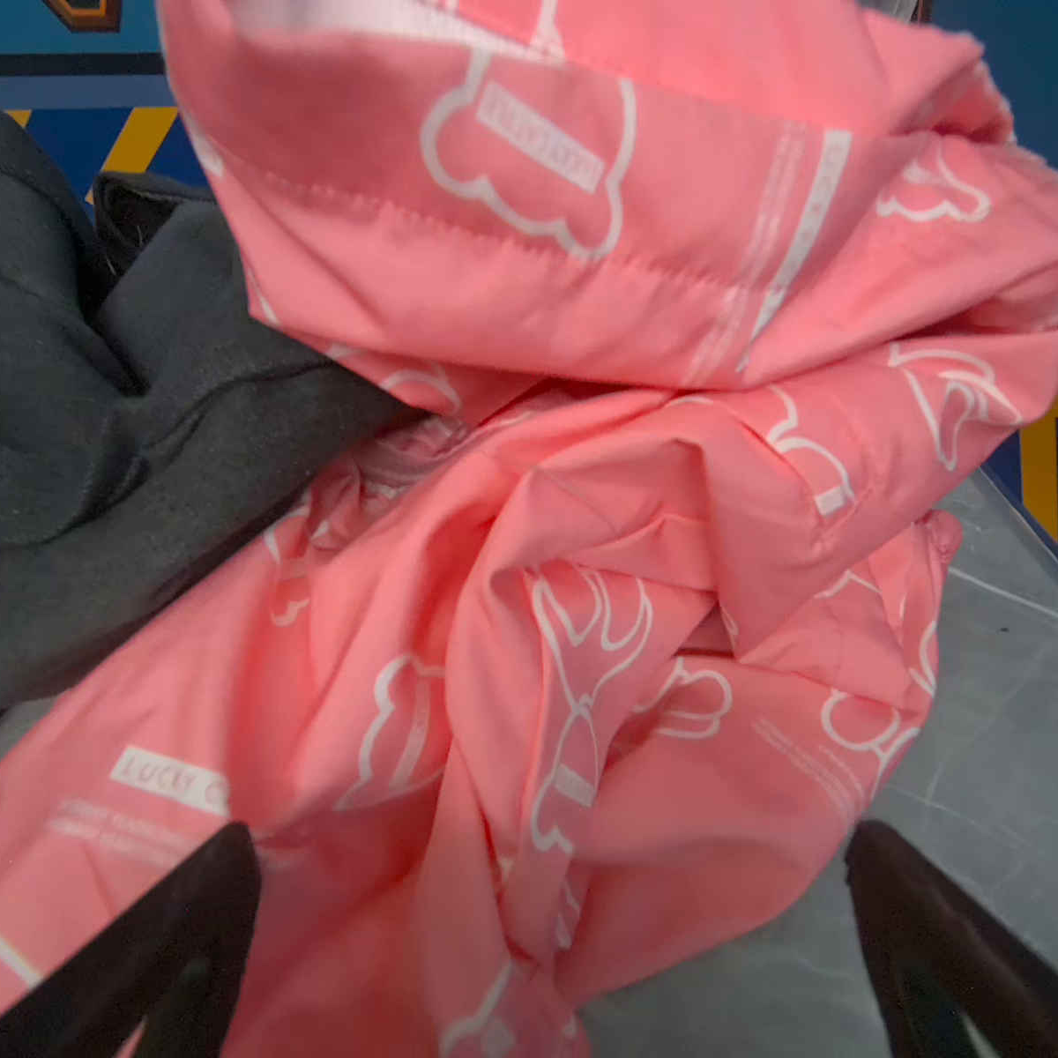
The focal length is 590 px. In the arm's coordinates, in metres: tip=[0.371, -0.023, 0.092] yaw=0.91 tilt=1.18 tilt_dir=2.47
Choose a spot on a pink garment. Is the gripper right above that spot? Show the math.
Pink garment: at (546, 692)
Where the gripper would land: (543, 882)
Gap right in the picture ≈ 0.000 m
Gap up in the picture ≈ 0.026 m
Picture right, in the arm's axes = (cos(yaw), sin(yaw)) = (cos(0.91), sin(0.91)) = (0.614, 0.790)
Picture up, in the arm's axes = (-sin(yaw), cos(yaw)) = (-0.790, 0.614)
Move = gap right × picture right + gap up × picture up = 0.000 × (0.614, 0.790) + 0.026 × (-0.790, 0.614) = (-0.021, 0.016) m
Goal = tip + move = (0.371, -0.023) + (-0.021, 0.016) = (0.350, -0.007) m
Distance to move = √((-0.021)² + 0.016²) = 0.026 m
Lined up (within 0.02 m)? 0.026 ≥ 0.02, so no
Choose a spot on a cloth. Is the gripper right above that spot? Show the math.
Cloth: at (40, 435)
Where the gripper would land: (543, 882)
Gap right in the picture ≈ -0.135 m
Gap up in the picture ≈ 0.095 m
Picture right, in the arm's axes = (cos(yaw), sin(yaw)) = (cos(0.91), sin(0.91)) = (0.614, 0.790)
Picture up, in the arm's axes = (-sin(yaw), cos(yaw)) = (-0.790, 0.614)
Move = gap right × picture right + gap up × picture up = -0.135 × (0.614, 0.790) + 0.095 × (-0.790, 0.614) = (-0.158, -0.048) m
Goal = tip + move = (0.371, -0.023) + (-0.158, -0.048) = (0.213, -0.071) m
Distance to move = √((-0.158)² + (-0.048)²) = 0.165 m
Lined up (within 0.02 m)? 0.165 ≥ 0.02, so no
